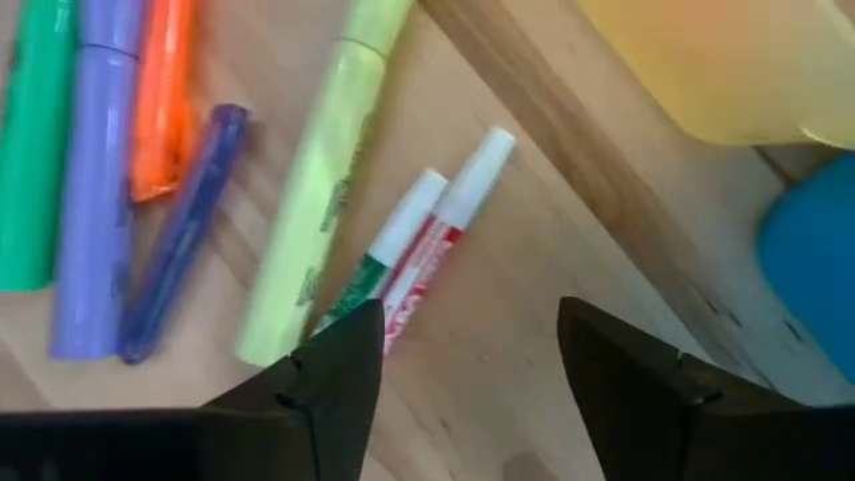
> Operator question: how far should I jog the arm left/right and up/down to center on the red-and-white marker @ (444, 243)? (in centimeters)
Left: 0.6 cm / up: 1.1 cm.
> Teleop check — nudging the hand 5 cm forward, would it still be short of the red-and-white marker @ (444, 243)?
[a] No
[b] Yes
[a]
